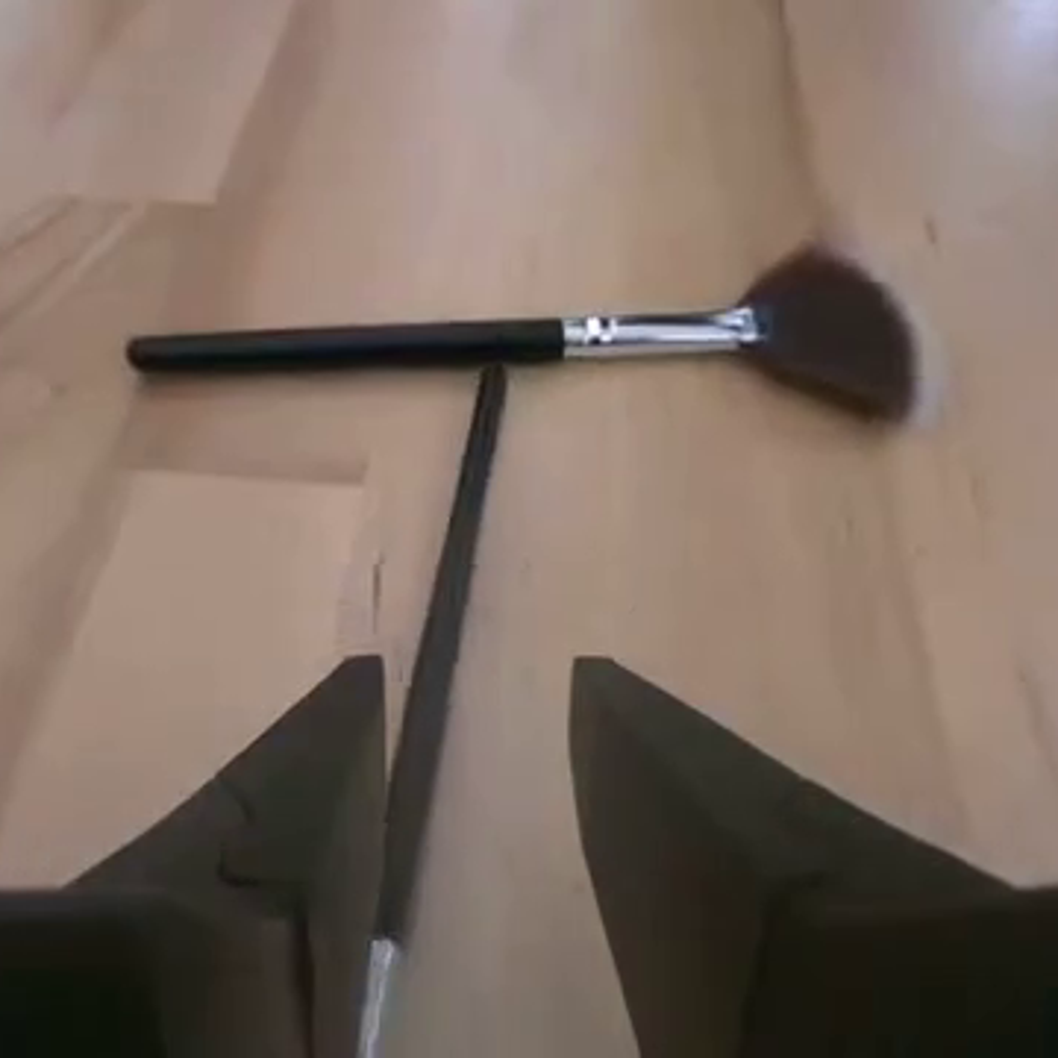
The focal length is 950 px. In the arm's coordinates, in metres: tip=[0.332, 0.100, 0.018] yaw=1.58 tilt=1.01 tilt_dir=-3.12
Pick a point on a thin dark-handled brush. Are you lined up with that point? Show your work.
Thin dark-handled brush: at (433, 645)
Going straight down, the gripper lands at: (474, 799)
Offset right in the picture ≈ -0.005 m
Offset up in the picture ≈ 0.024 m
Picture right, in the arm's axes = (cos(yaw), sin(yaw)) = (cos(1.58), sin(1.58)) = (-0.009, 1.000)
Picture up, in the arm's axes = (-sin(yaw), cos(yaw)) = (-1.000, -0.009)
Move = offset right × picture right + offset up × picture up = -0.005 × (-0.009, 1.000) + 0.024 × (-1.000, -0.009) = (-0.024, -0.005) m
Goal = tip + move = (0.332, 0.100) + (-0.024, -0.005) = (0.308, 0.095) m
Length of the move = √((-0.024)² + (-0.005)²) = 0.025 m
Lined up (within 0.02 m)? 0.025 ≥ 0.02, so no
